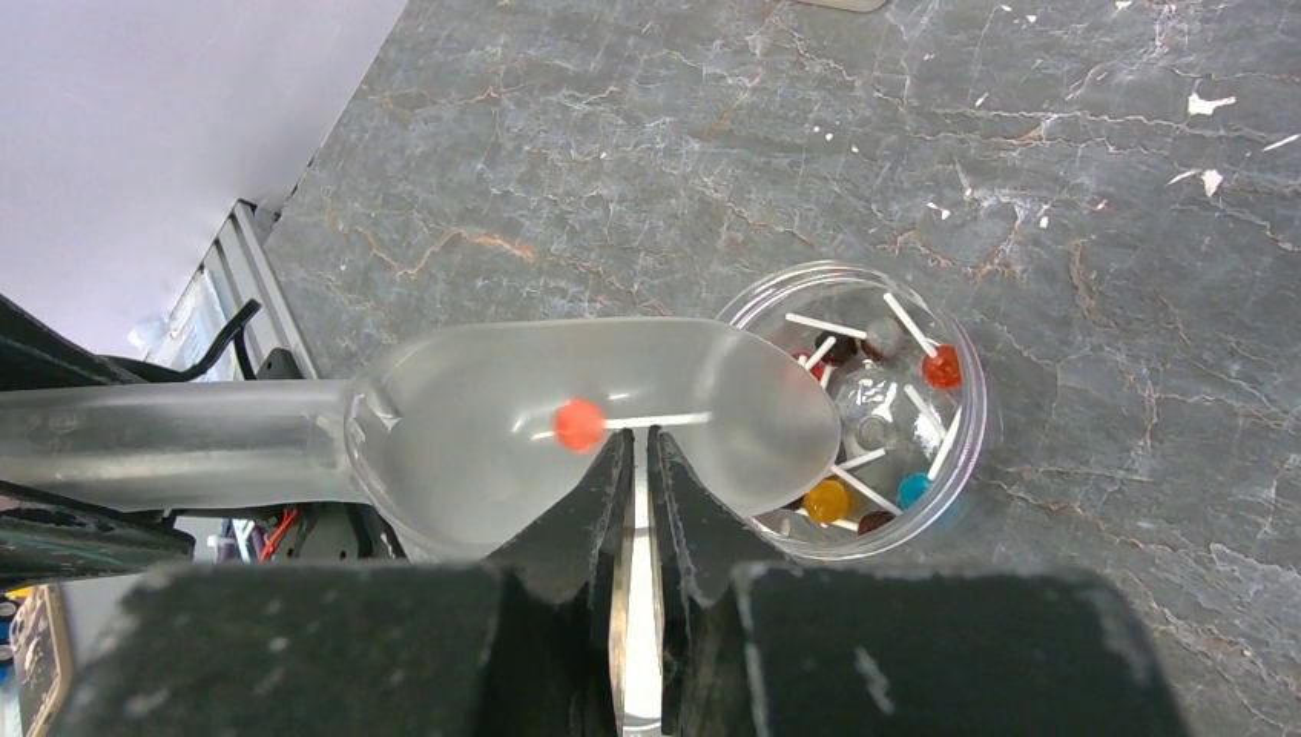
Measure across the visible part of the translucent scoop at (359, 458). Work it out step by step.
Real size ~ 17.7 cm
Edges: (80, 500), (822, 389)
Apparent size = sqrt((822 - 80)**2 + (500 - 389)**2) = 750 px
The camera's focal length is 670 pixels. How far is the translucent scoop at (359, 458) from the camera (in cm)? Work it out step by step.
Depth = focal length * real size / apparent size = 670 * 17.7 / 750 = 15.8 cm
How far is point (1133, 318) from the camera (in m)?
0.19
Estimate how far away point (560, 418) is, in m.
0.17
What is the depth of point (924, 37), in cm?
25.3
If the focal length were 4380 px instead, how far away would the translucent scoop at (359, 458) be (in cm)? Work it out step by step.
Depth = focal length * real size / apparent size = 4380 * 17.7 / 750 = 103.4 cm
